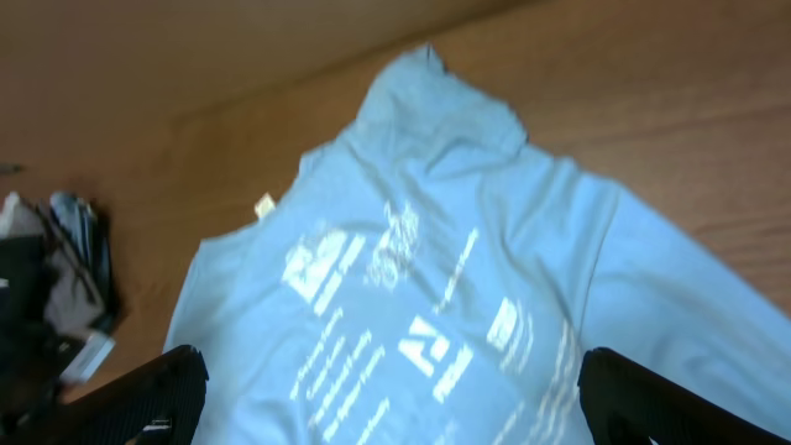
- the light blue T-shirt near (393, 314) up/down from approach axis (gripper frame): 0.182 metres down
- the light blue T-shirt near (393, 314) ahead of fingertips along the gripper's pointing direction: 0.256 metres
